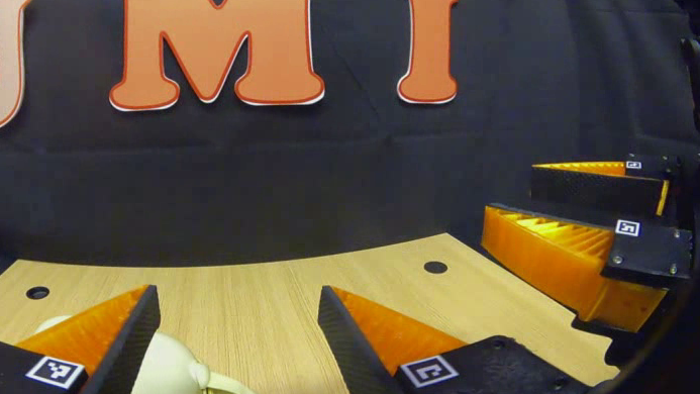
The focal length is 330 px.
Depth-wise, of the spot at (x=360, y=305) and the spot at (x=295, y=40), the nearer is the spot at (x=360, y=305).
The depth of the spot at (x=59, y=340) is 6.5 centimetres.
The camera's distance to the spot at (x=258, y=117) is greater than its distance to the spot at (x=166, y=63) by 10.2 centimetres.
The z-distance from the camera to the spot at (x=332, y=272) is 66.3 centimetres.
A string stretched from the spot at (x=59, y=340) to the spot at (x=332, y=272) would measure 61.2 centimetres.
